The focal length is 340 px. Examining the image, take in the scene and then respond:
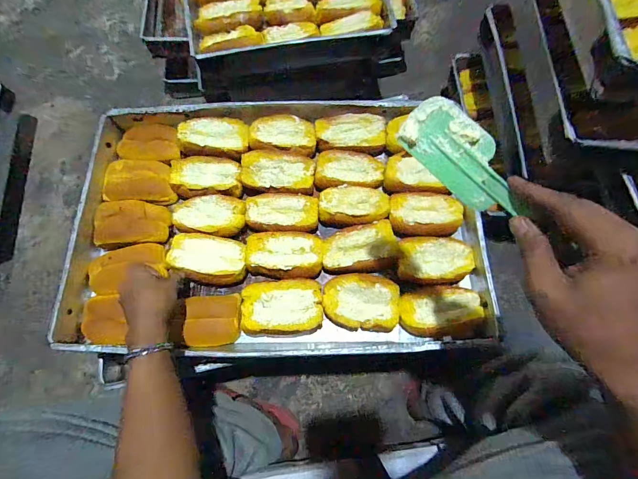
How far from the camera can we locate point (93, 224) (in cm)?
54.3

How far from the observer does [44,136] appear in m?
0.906

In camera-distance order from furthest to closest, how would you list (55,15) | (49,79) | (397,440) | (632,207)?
(55,15)
(49,79)
(397,440)
(632,207)

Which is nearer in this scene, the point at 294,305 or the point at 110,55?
the point at 294,305

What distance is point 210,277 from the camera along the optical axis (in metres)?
0.507

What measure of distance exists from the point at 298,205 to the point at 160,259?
0.240 metres

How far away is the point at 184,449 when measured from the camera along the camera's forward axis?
1.177 feet

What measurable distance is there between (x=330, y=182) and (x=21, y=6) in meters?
1.290

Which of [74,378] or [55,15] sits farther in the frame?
[55,15]

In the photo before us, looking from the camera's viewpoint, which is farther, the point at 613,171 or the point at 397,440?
the point at 397,440

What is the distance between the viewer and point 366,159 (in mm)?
576

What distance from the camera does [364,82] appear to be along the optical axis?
83.7cm

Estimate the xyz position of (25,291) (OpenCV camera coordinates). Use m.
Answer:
(-0.694, 0.123, 0.794)

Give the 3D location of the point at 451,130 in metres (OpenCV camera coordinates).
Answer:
(0.103, -0.085, 0.263)

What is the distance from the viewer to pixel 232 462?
475 millimetres

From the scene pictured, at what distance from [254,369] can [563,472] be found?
506 mm

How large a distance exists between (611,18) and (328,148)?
1.250 feet

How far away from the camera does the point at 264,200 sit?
55.0cm

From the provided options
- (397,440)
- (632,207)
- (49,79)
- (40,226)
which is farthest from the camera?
(49,79)

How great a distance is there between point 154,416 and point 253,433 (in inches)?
8.67

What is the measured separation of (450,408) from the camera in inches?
20.14

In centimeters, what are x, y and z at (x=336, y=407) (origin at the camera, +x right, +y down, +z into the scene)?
(3.4, 33.3, 67.0)

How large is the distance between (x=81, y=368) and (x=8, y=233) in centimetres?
37.2
